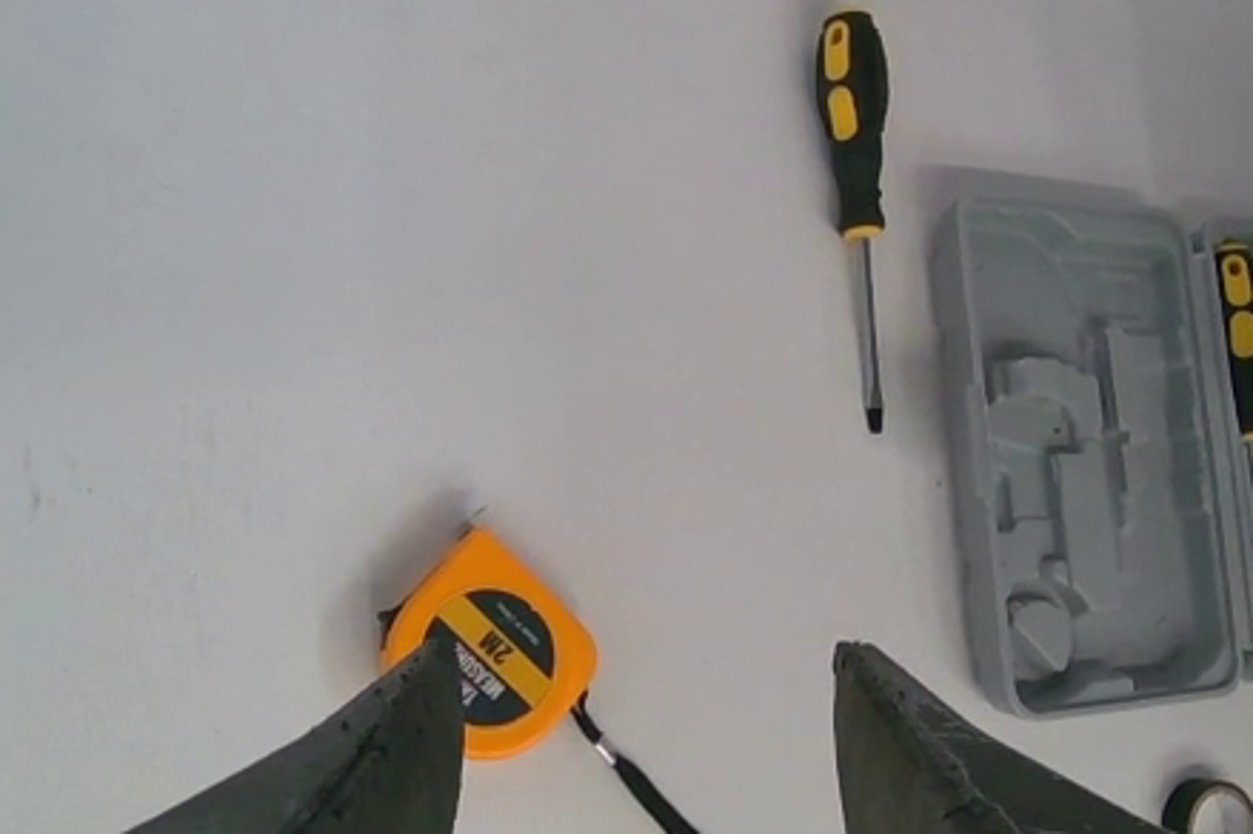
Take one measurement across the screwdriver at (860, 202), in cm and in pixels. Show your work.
Actual size: about 15.5 cm
Edge pixels: (846, 13), (878, 431)
Size in pixels = sqrt((878 - 846)^2 + (431 - 13)^2) = 419 px
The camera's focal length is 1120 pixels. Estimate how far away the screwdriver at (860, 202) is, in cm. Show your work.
Distance from the camera = focal length * actual size / size in pixels = 1120 * 15.5 / 419 = 41.4 cm
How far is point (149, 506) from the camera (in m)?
0.32
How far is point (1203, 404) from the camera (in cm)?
45.8
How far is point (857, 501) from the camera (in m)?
0.41
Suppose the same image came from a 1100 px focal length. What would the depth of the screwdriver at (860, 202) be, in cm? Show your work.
Distance from the camera = focal length * actual size / size in pixels = 1100 * 15.5 / 419 = 40.7 cm
